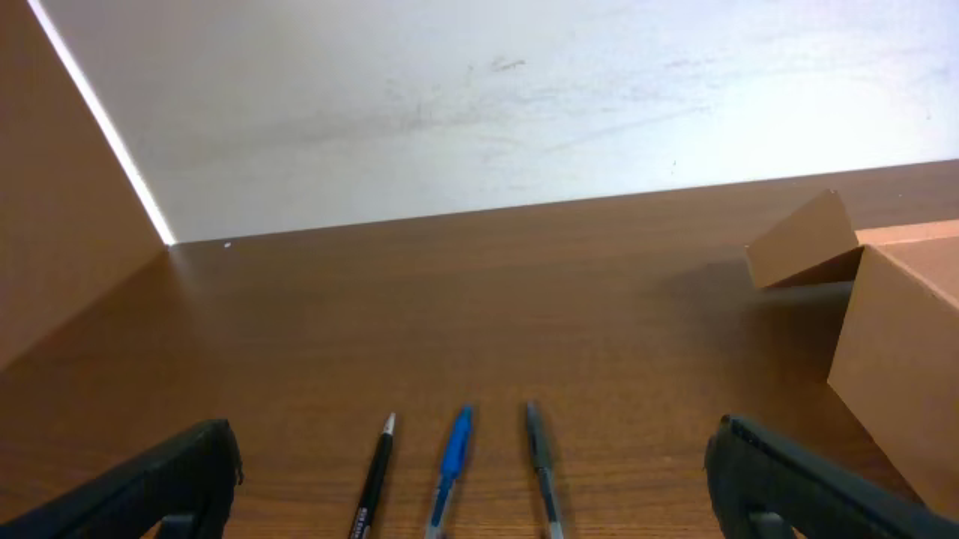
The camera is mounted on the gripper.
Direction check: does moving the grey pen near (541, 455) to the black pen near (381, 457) mean going left or right in the image?
Left.
Would you say the gripper sits to the left of the blue pen near (454, 457)? Yes or no?
No.
moving the gripper 7 centimetres forward: do the fingertips end up past the grey pen near (541, 455)? Yes or no?
No.
Quick one: down or up in the image to get the gripper lined up with the grey pen near (541, 455)?
Down.
